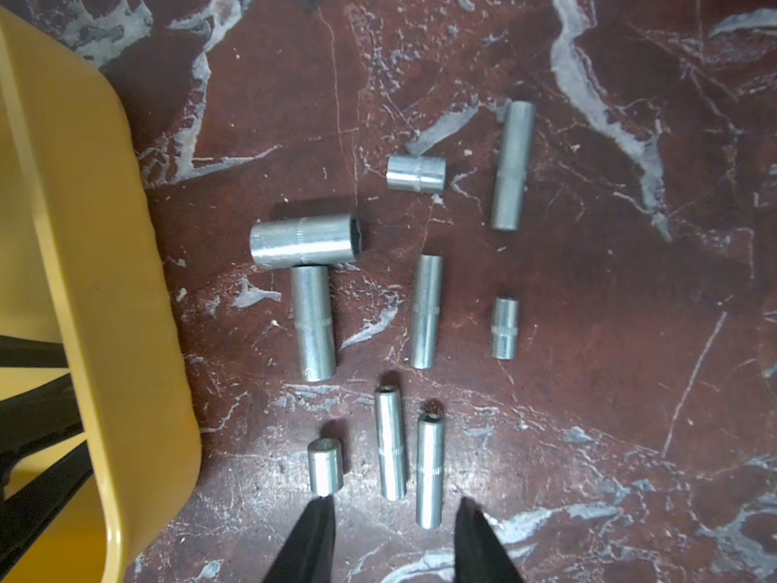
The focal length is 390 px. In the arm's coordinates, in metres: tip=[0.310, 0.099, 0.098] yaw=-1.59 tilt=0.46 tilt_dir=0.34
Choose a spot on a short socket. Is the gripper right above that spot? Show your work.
Short socket: pixel (416, 173)
Spot straight below the gripper: (423, 405)
Error right in the image ≈ -0.003 m
Error up in the image ≈ 0.095 m
Image right, in the arm's axes = (cos(yaw), sin(yaw)) = (cos(-1.59), sin(-1.59)) = (-0.019, -1.000)
Image up, in the arm's axes = (-sin(yaw), cos(yaw)) = (1.000, -0.019)
Move = error right · image right + error up · image up = -0.003 · (-0.019, -1.000) + 0.095 · (1.000, -0.019) = (0.095, 0.001) m
Target = tip + move = (0.310, 0.099) + (0.095, 0.001) = (0.405, 0.100) m
Length of the move = √(0.095² + 0.001²) = 0.095 m
Lined up (within 0.02 m)? 0.095 ≥ 0.02, so no
